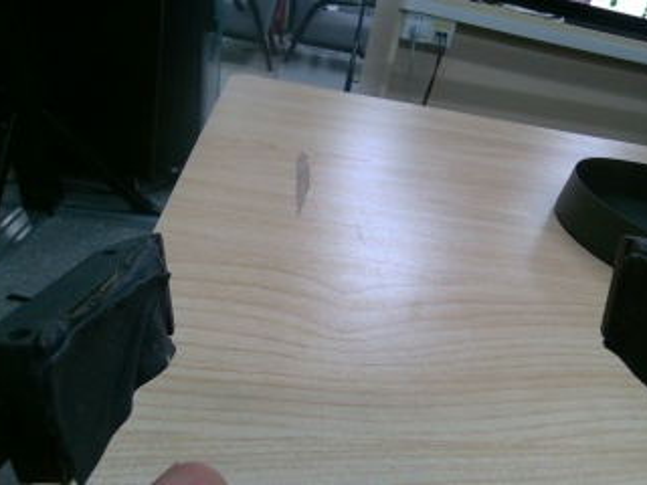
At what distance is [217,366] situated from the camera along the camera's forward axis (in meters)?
0.16

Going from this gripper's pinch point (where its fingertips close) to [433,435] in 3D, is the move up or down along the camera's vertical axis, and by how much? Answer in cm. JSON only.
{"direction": "down", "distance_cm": 6.4}

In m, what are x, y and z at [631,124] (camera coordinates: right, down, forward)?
(1.023, -0.393, 1.403)

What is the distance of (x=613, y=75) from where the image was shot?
4.341 feet

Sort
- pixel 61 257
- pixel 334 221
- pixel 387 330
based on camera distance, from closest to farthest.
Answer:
pixel 387 330
pixel 334 221
pixel 61 257

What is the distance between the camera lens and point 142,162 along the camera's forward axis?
1166mm

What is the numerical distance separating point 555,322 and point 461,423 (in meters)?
0.09

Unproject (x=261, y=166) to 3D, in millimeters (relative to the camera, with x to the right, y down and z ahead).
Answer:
(-40, -50, 291)

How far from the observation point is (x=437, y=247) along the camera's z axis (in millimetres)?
249

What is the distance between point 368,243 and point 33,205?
3.628 feet

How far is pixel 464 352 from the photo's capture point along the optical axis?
184 millimetres

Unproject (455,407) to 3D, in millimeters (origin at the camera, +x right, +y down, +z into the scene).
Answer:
(49, 61, 159)

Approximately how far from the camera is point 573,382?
0.591ft

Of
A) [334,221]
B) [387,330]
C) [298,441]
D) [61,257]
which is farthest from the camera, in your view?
[61,257]

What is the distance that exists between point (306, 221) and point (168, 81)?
99.9 centimetres

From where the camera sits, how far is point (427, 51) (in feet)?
4.22

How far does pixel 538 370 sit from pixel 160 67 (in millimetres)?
1098

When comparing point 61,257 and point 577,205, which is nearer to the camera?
point 577,205

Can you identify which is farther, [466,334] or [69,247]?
[69,247]

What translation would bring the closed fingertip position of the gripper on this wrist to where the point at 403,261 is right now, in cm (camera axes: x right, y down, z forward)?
(2.8, 0.8, 12.0)

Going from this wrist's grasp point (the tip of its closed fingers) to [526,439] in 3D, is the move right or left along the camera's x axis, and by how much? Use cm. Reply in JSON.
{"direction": "right", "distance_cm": 5.8}

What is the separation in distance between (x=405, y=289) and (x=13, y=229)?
1112mm

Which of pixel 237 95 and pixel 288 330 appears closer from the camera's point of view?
pixel 288 330

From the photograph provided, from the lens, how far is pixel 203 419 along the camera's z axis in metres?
0.14

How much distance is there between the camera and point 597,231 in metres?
0.27

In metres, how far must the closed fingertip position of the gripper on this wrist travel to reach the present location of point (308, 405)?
0.07

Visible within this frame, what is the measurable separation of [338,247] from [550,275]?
4.92 inches
